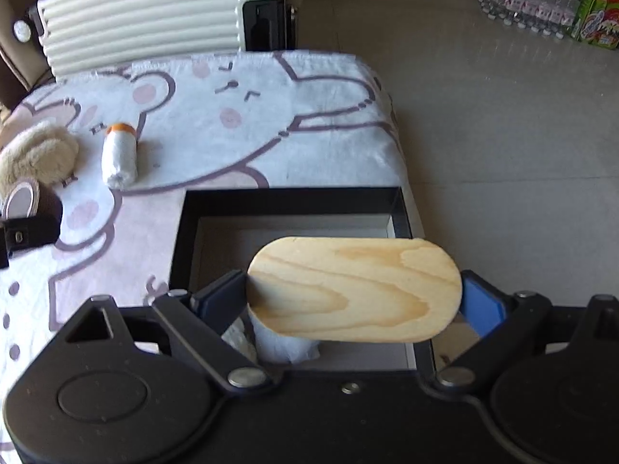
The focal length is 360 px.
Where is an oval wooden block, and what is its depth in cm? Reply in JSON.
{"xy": [355, 287], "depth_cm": 12.4}
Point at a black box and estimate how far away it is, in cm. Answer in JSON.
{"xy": [294, 197], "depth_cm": 32.1}
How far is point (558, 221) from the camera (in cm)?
61.6
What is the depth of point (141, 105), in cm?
46.7
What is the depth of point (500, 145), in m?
0.730
